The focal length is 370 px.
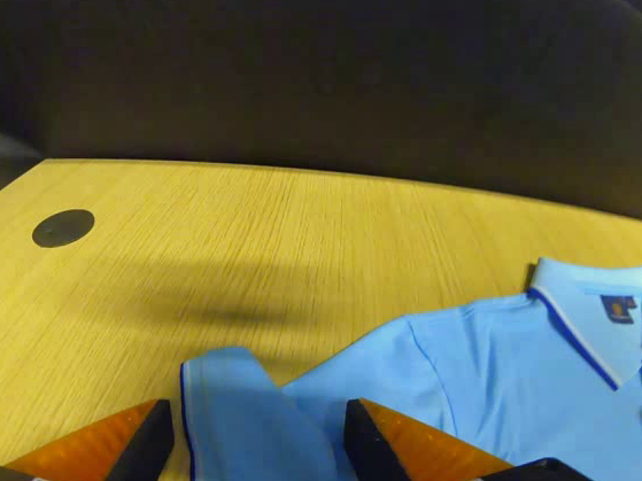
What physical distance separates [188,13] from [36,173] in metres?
0.256

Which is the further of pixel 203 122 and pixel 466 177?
pixel 466 177

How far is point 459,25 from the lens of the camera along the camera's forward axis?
0.191 meters

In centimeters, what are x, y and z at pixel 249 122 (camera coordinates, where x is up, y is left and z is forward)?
(10.9, 5.5, 28.4)

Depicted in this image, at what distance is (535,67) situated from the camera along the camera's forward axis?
8.26 inches

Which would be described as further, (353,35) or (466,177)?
(466,177)

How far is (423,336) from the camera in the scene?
0.628ft

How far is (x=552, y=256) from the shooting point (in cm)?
27.7

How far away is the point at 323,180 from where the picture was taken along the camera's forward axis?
1.063 feet

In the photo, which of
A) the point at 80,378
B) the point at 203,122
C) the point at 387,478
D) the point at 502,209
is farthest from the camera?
the point at 502,209

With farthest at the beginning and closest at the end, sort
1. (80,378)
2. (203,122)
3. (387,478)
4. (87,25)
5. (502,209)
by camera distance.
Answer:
(502,209)
(203,122)
(87,25)
(80,378)
(387,478)

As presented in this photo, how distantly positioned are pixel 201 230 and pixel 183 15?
17.3 centimetres

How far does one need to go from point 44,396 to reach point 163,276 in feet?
0.362

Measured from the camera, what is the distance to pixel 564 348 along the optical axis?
0.185 m

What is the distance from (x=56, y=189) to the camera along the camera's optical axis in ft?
0.902

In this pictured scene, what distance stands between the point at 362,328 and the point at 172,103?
237 millimetres

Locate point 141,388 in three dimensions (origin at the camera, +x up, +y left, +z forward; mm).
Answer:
(-80, 82, 147)

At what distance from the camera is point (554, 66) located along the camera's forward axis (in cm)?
20.4

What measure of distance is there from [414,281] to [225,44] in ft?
0.719

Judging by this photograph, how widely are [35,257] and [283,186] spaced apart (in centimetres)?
20.8

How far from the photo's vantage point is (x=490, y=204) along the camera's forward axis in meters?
0.327

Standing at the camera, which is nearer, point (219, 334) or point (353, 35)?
point (219, 334)

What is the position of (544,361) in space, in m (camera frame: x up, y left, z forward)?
(-0.076, -0.133, 0.176)
